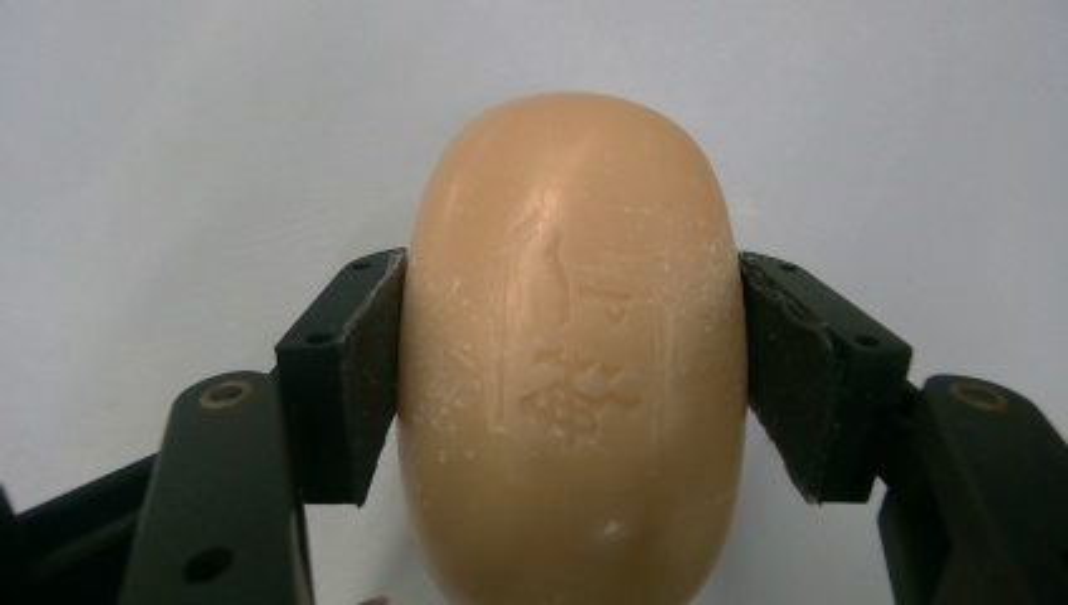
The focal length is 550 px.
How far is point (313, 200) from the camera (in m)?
0.142
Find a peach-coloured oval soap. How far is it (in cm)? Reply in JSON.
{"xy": [573, 404], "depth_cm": 7.9}
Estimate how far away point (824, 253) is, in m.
0.140
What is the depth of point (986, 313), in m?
0.137
